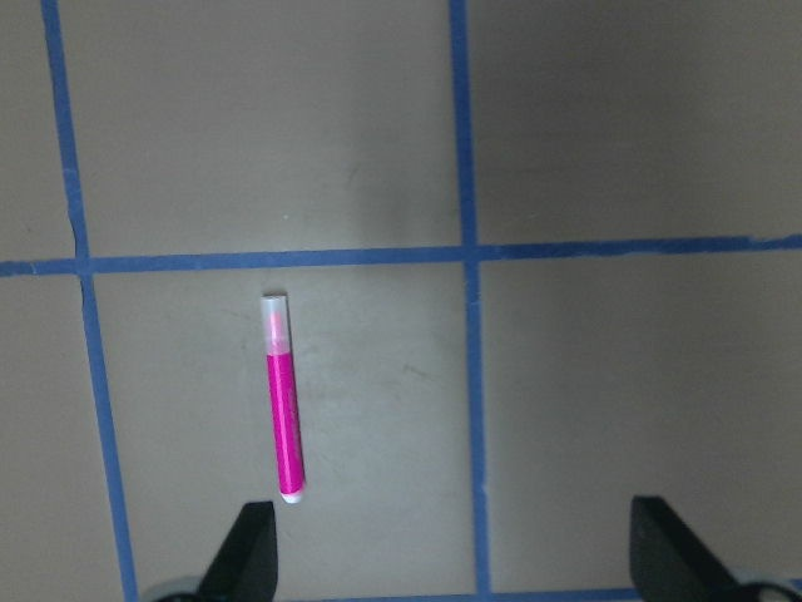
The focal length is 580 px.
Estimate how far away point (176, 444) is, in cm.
36.8
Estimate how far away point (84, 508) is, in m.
0.380
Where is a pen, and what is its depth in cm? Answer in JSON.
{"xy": [273, 304], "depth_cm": 34.8}
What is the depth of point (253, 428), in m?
0.367
